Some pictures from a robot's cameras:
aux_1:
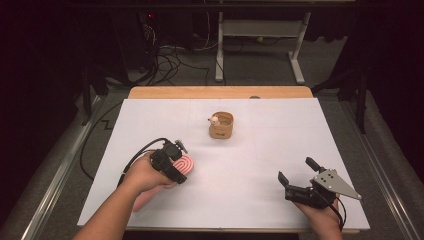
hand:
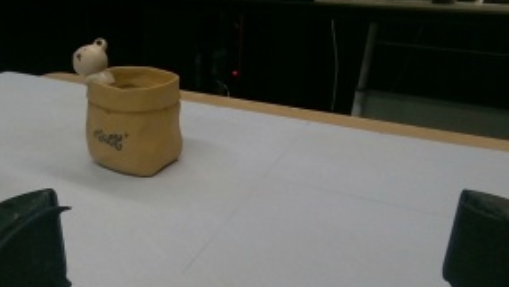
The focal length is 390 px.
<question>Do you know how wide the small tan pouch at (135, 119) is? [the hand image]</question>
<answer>about 0.077 metres</answer>
